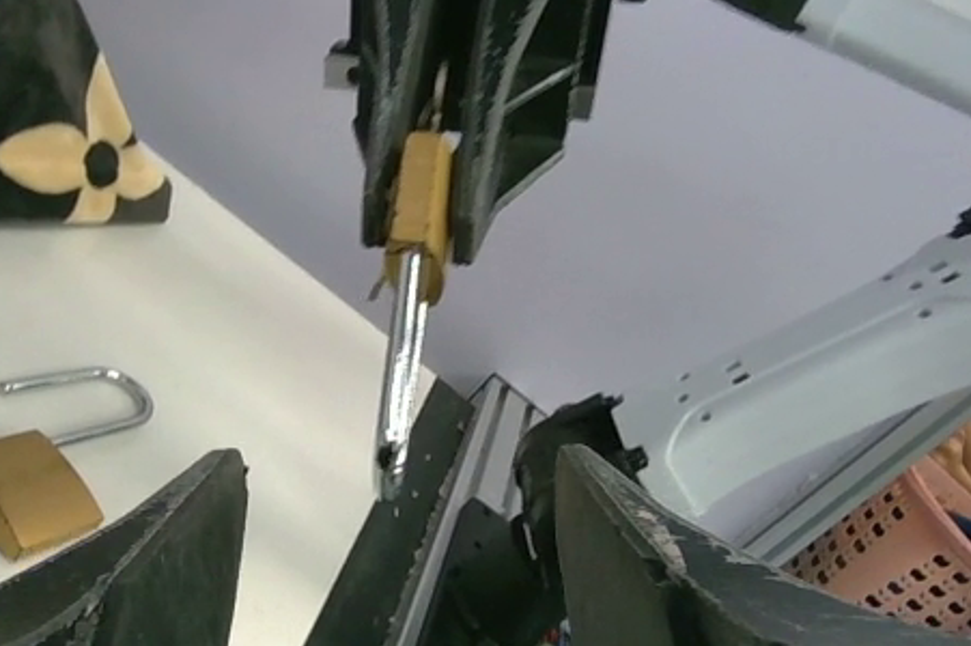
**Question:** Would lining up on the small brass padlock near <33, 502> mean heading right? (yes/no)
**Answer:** no

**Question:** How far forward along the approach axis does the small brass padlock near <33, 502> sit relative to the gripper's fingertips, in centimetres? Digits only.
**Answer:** 10.2

